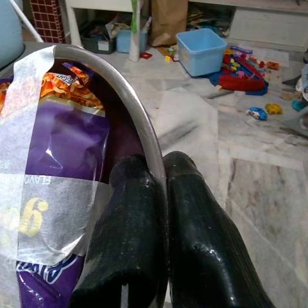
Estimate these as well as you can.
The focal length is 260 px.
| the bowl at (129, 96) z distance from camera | 0.100 m |
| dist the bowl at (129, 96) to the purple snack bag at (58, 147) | 0.036 m |
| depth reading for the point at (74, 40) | 1.646 m |
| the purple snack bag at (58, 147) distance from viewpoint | 0.105 m |
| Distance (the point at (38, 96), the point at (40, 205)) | 0.047 m |
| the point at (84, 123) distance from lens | 0.111 m |
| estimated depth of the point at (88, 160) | 0.110 m |
